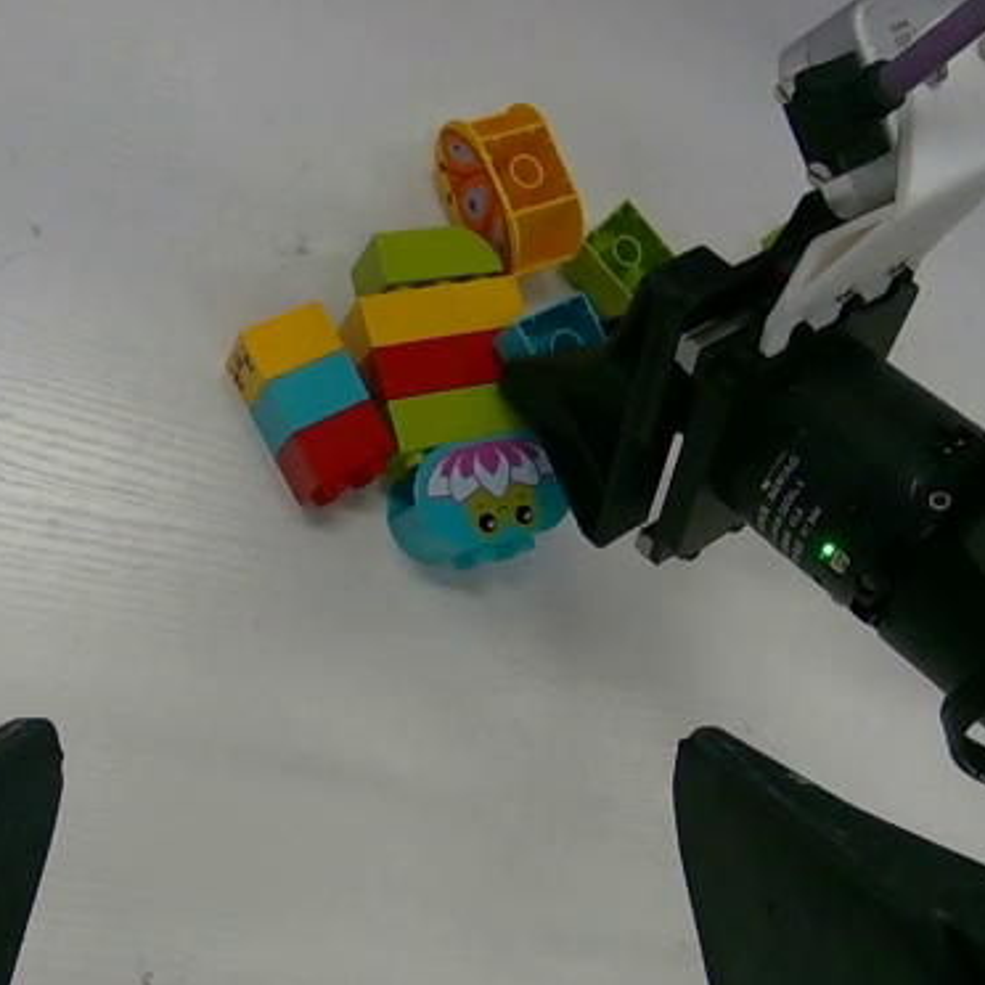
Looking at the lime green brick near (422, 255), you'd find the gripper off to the left in this shot.
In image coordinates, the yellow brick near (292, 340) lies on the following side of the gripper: left.
